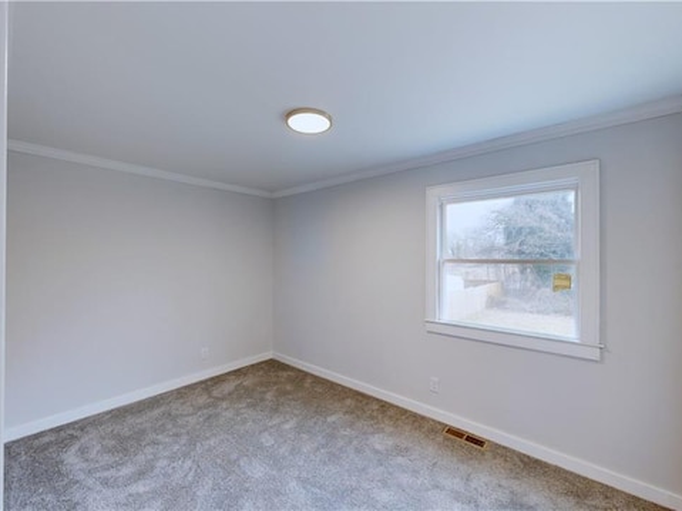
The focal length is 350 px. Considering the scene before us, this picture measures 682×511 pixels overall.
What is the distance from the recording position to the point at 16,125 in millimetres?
2300

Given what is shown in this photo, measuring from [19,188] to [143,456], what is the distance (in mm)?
2185

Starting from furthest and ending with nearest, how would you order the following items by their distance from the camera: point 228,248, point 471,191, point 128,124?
point 228,248, point 471,191, point 128,124

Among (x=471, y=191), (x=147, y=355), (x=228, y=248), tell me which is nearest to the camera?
(x=471, y=191)

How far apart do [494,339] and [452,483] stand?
1.00m

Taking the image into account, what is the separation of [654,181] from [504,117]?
90 centimetres

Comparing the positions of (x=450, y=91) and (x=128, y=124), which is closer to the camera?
(x=450, y=91)

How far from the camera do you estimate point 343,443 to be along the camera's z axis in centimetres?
258

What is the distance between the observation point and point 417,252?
3069 millimetres

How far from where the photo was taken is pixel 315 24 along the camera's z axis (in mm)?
1336

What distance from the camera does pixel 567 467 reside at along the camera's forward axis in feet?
7.44

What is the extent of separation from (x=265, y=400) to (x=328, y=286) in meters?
1.30

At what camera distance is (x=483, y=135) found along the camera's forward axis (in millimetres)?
2468

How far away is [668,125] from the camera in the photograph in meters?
1.96

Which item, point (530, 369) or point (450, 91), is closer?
point (450, 91)

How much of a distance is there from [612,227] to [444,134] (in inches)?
46.7

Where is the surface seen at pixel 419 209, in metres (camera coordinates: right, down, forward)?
(0.68, -0.40, 3.06)

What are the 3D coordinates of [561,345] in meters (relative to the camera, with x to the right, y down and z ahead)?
(1.44, 0.59, 2.30)

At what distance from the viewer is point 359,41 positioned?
1.44 m

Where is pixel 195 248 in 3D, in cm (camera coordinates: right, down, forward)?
(-155, -8, 371)

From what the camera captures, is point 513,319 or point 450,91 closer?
point 450,91

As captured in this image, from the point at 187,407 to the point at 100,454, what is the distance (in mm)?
756

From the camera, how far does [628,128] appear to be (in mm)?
2086
